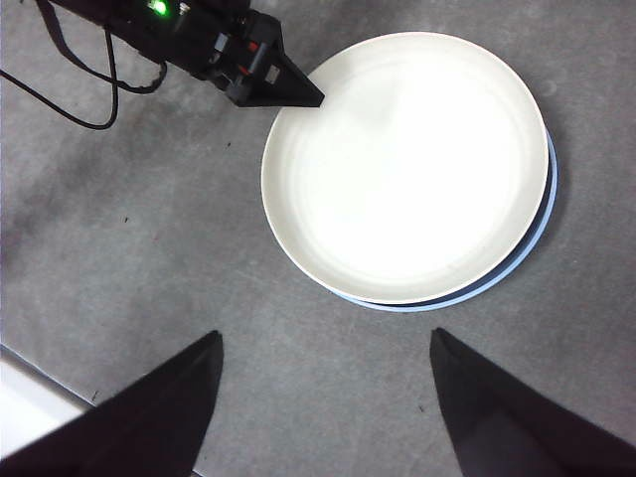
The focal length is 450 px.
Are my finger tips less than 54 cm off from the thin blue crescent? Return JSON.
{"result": true}
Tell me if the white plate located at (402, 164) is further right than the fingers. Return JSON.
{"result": true}
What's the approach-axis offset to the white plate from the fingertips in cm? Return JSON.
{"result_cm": 24.3}
